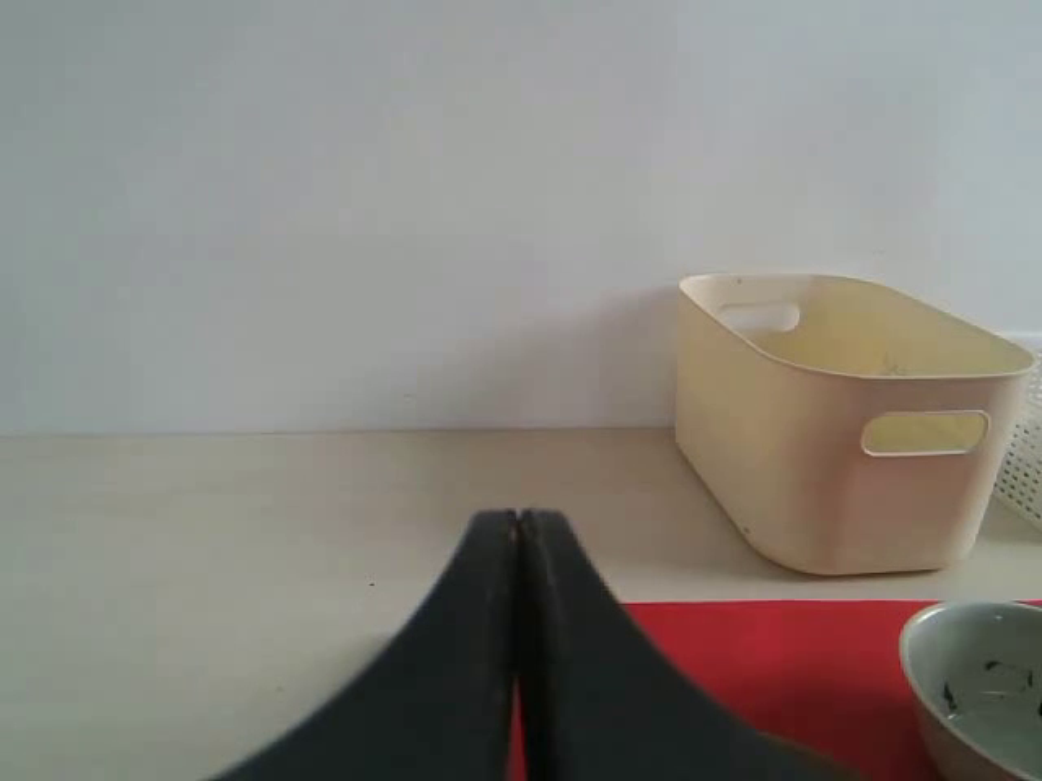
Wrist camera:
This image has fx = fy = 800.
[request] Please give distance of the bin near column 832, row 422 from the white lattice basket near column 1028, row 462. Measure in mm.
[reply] around 226 mm
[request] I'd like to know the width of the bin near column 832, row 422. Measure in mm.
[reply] around 241 mm
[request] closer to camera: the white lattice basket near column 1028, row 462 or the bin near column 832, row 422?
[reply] the bin
